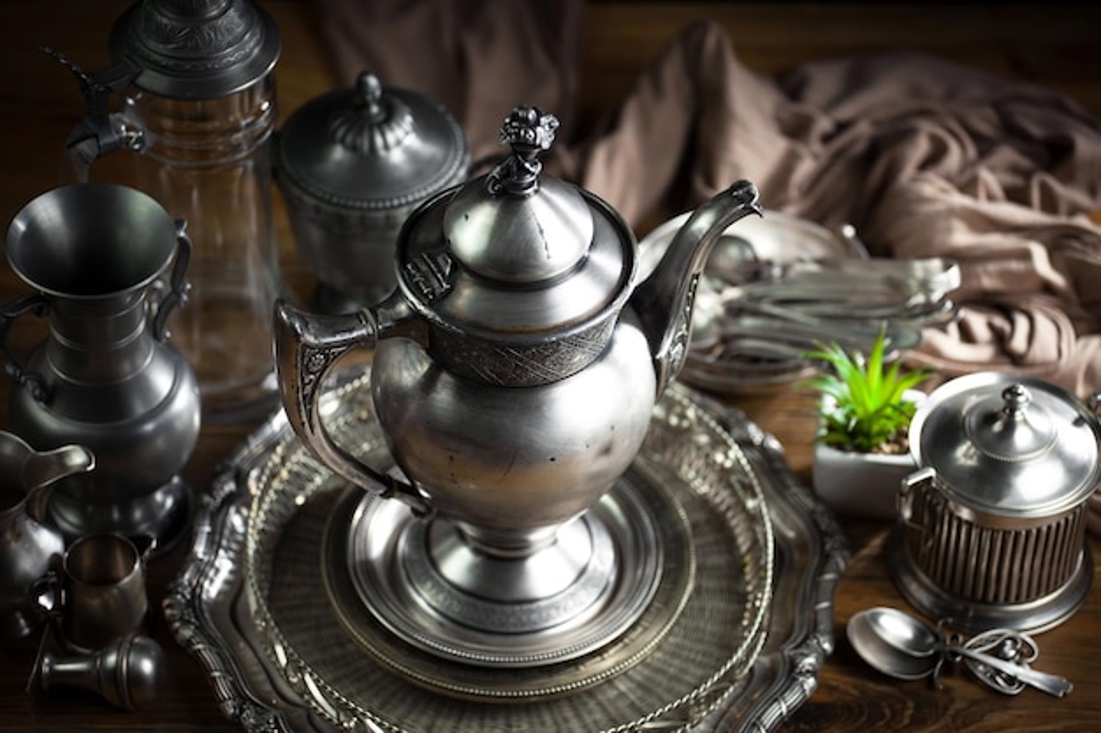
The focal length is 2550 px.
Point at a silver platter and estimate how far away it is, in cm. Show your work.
Position in the image: (463, 637)
Edges: (329, 598), (688, 584)
Span in the image = sqrt((688 - 329)^2 + (598 - 584)^2) = 359 px
Real span: about 18.8 cm
Distance = focal length * real span / span in the image = 2550 * 18.8 / 359 = 133.5 cm
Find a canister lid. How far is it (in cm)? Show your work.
Position in the image: (371, 148)
Edges: (277, 148), (468, 150)
Span in the image = sqrt((468 - 277)^2 + (150 - 148)^2) = 191 px
Real span: about 10.9 cm
Distance = focal length * real span / span in the image = 2550 * 10.9 / 191 = 145.5 cm
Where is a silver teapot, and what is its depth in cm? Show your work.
Position in the image: (509, 361)
Edges: (428, 551), (600, 203)
Span in the image = sqrt((600 - 428)^2 + (551 - 203)^2) = 388 px
Real span: about 18.5 cm
Distance = focal length * real span / span in the image = 2550 * 18.5 / 388 = 121.6 cm
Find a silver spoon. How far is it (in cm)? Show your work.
Position in the image: (927, 651)
Edges: (846, 628), (1070, 688)
Span in the image = sqrt((1070 - 846)^2 + (688 - 628)^2) = 232 px
Real span: about 12.1 cm
Distance = focal length * real span / span in the image = 2550 * 12.1 / 232 = 133.0 cm
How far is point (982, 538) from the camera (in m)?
1.334
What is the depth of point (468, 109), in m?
1.654
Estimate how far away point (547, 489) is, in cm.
123.2
